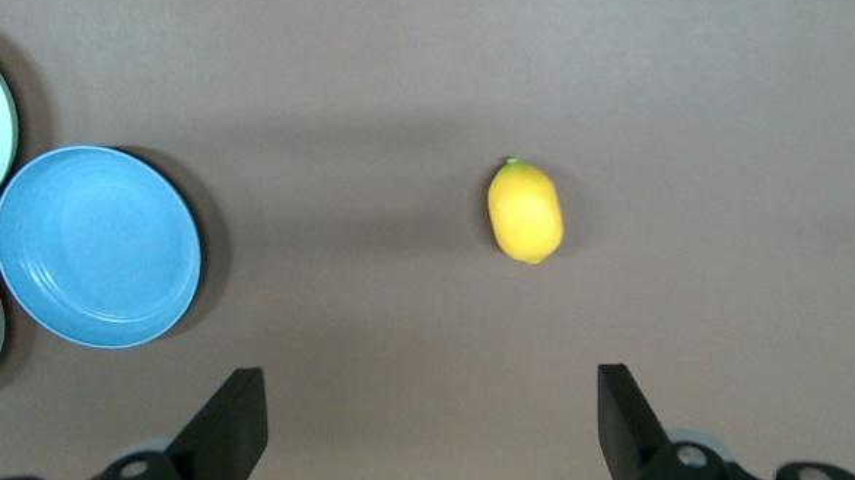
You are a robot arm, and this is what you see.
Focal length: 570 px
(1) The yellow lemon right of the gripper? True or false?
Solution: True
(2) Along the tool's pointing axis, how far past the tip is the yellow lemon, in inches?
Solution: 11.5
